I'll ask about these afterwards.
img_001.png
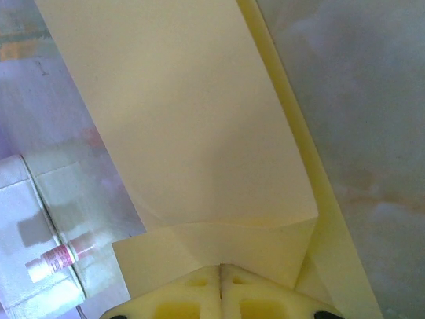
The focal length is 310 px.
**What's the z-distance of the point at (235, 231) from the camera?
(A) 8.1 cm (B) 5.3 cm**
A

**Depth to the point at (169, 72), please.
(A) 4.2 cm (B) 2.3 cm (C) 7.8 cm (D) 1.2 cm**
C

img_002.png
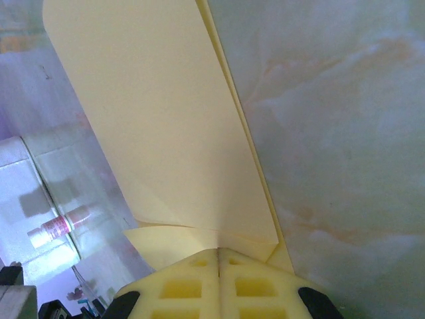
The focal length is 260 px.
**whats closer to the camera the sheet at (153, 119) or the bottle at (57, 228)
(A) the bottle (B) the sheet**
B

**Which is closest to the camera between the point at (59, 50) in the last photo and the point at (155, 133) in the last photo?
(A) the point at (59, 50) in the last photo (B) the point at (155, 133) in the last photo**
B

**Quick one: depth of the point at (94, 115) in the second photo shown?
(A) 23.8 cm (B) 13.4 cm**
B

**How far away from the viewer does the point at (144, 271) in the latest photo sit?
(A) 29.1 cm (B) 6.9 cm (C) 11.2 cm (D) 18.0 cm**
D

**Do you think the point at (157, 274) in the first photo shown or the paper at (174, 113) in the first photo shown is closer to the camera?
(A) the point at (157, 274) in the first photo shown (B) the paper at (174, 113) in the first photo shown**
B

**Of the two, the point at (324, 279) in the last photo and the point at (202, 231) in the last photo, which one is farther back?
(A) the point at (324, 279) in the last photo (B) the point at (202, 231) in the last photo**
B

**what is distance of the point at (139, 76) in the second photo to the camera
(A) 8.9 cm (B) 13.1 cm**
A

